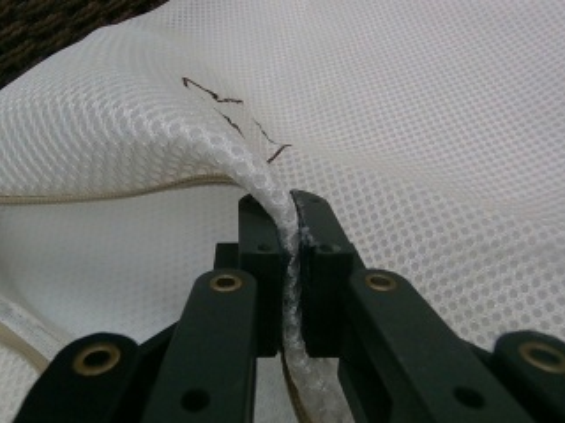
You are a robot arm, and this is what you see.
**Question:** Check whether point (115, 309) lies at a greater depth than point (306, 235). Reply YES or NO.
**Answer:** YES

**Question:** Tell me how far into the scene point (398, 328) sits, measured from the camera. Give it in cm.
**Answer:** 6.2

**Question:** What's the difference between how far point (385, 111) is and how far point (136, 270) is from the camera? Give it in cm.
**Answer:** 6.6

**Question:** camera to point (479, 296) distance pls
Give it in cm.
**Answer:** 11.0

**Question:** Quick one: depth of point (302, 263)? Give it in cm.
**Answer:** 8.7

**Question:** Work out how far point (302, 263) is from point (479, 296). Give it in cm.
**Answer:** 5.7

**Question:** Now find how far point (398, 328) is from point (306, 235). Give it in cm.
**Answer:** 3.1

